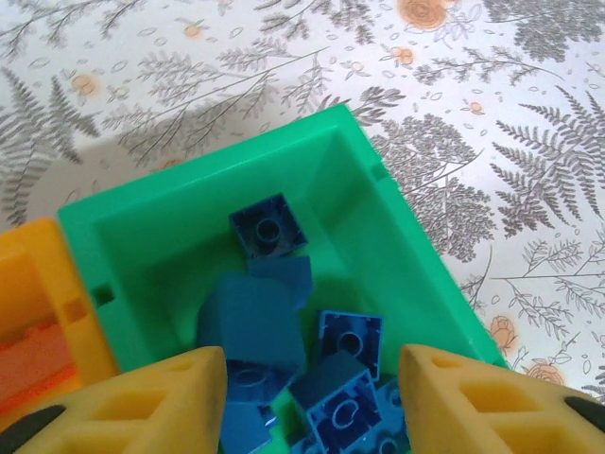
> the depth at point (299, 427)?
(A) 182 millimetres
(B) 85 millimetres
(A)
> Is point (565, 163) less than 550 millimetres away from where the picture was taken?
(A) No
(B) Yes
(B)
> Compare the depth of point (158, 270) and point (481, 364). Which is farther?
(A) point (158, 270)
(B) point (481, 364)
(A)
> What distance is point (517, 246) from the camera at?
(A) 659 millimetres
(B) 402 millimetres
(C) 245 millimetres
(C)
